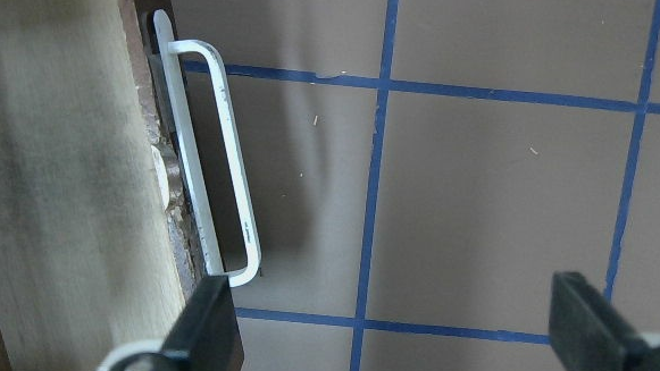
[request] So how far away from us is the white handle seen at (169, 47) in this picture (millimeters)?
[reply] approximately 333 millimeters
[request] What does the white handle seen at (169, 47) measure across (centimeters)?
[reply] approximately 3.6 centimeters
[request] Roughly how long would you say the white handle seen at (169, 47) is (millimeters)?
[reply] approximately 164 millimeters
